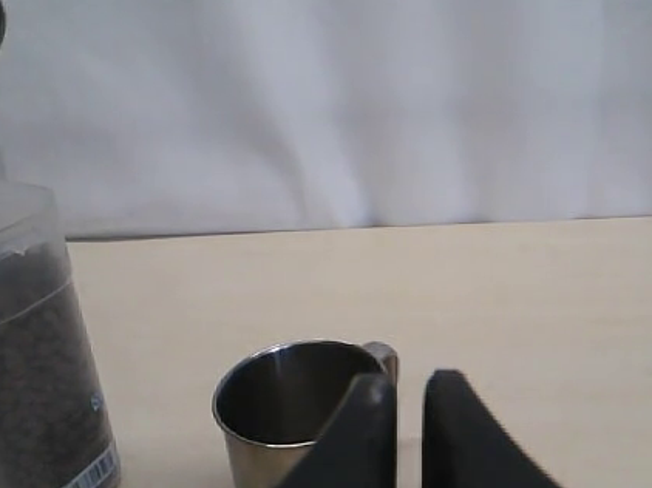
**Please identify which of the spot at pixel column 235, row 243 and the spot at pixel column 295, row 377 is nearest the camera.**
spot at pixel column 295, row 377

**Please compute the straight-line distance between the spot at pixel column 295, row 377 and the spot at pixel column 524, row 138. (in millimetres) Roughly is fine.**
332

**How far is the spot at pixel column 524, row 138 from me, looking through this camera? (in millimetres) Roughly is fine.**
628

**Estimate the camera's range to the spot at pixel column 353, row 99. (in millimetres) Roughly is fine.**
639

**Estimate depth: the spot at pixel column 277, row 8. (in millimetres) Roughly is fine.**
613

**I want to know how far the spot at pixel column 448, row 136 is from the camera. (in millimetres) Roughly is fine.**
640

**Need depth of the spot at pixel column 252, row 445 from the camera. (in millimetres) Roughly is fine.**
332

